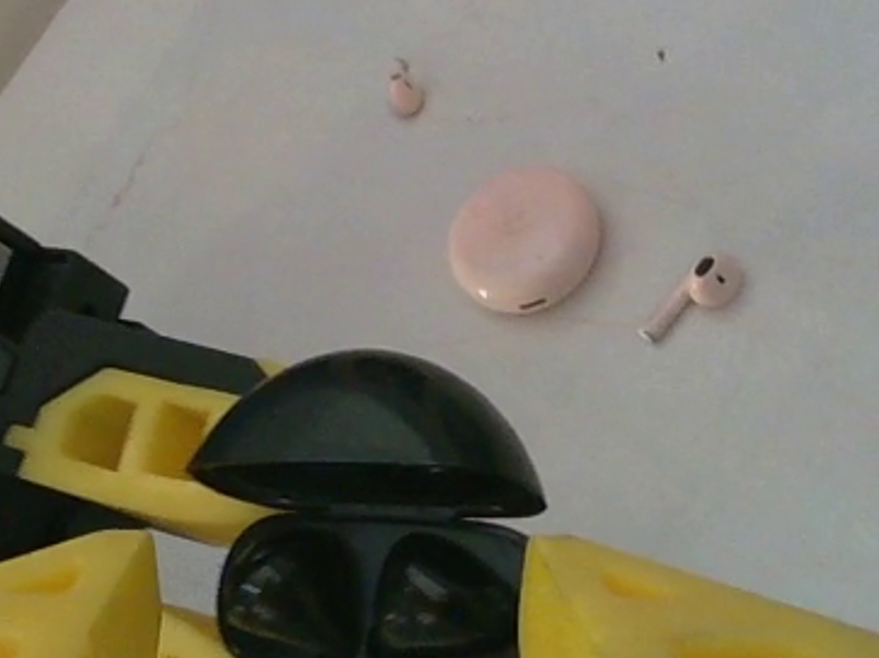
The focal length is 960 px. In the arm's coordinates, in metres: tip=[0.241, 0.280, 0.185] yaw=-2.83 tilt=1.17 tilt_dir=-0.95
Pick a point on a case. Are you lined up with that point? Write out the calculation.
Case: at (371, 589)
Spot straight below the gripper: (442, 618)
Gap right in the picture ≈ -0.009 m
Gap up in the picture ≈ 0.004 m
Picture right, in the arm's axes = (cos(yaw), sin(yaw)) = (cos(-2.83), sin(-2.83)) = (-0.952, -0.307)
Picture up, in the arm's axes = (-sin(yaw), cos(yaw)) = (0.307, -0.952)
Move = gap right × picture right + gap up × picture up = -0.009 × (-0.952, -0.307) + 0.004 × (0.307, -0.952) = (0.010, -0.001) m
Goal = tip + move = (0.241, 0.280) + (0.010, -0.001) = (0.251, 0.279) m
Length of the move = √(0.010² + (-0.001)²) = 0.010 m
Lined up (within 0.02 m)? 0.010 < 0.02, so yes
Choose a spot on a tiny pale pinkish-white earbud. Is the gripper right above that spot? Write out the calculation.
Tiny pale pinkish-white earbud: at (715, 276)
Spot straight below the gripper: (442, 618)
Gap right in the picture ≈ 0.013 m
Gap up in the picture ≈ 0.111 m
Picture right, in the arm's axes = (cos(yaw), sin(yaw)) = (cos(-2.83), sin(-2.83)) = (-0.952, -0.307)
Picture up, in the arm's axes = (-sin(yaw), cos(yaw)) = (0.307, -0.952)
Move = gap right × picture right + gap up × picture up = 0.013 × (-0.952, -0.307) + 0.111 × (0.307, -0.952) = (0.022, -0.110) m
Goal = tip + move = (0.241, 0.280) + (0.022, -0.110) = (0.263, 0.170) m
Length of the move = √(0.022² + (-0.110)²) = 0.112 m
Lined up (within 0.02 m)? 0.112 ≥ 0.02, so no
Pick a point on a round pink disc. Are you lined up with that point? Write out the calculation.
Round pink disc: at (529, 233)
Spot straight below the gripper: (442, 618)
Gap right in the picture ≈ -0.036 m (measured parallel to the ground, though from here the point appears right of the landing spot)
Gap up in the picture ≈ 0.143 m
Picture right, in the arm's axes = (cos(yaw), sin(yaw)) = (cos(-2.83), sin(-2.83)) = (-0.952, -0.307)
Picture up, in the arm's axes = (-sin(yaw), cos(yaw)) = (0.307, -0.952)
Move = gap right × picture right + gap up × picture up = -0.036 × (-0.952, -0.307) + 0.143 × (0.307, -0.952) = (0.078, -0.125) m
Goal = tip + move = (0.241, 0.280) + (0.078, -0.125) = (0.319, 0.155) m
Length of the move = √(0.078² + (-0.125)²) = 0.147 m
Lined up (within 0.02 m)? 0.147 ≥ 0.02, so no
